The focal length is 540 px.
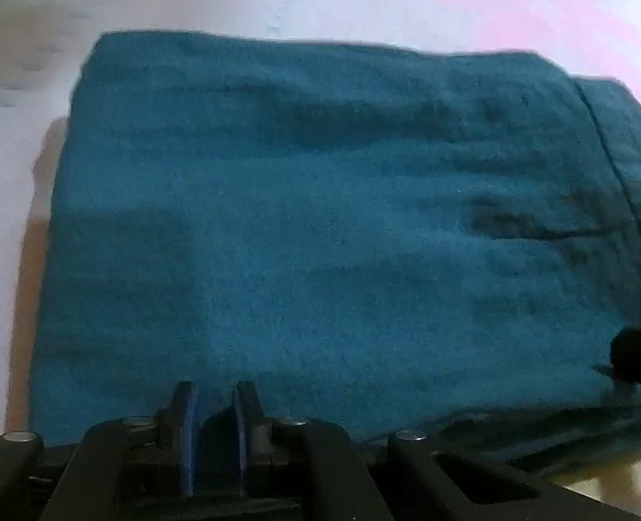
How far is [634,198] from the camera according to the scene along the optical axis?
0.647ft

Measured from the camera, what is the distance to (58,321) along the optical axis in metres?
0.143

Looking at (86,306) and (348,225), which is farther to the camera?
(348,225)

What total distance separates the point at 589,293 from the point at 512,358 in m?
0.044

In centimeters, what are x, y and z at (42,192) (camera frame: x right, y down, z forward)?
(-13.2, -3.4, 23.2)

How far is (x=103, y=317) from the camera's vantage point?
0.470 feet

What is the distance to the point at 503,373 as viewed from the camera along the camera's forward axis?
0.488ft

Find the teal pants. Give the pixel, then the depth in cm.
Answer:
(349,225), 16.9 cm

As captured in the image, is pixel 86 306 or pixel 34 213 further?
pixel 34 213

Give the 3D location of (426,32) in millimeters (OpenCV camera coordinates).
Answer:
(82, -161, 359)

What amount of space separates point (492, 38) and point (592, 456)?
1.010 feet

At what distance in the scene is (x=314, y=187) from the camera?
17.8cm

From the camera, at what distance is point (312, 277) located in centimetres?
15.7

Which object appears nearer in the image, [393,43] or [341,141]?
[341,141]

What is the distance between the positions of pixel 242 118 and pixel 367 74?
5.7 cm

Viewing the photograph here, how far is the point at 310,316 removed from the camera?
0.492 feet

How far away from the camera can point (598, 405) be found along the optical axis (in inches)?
5.82

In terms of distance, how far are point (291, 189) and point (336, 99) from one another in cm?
4.6
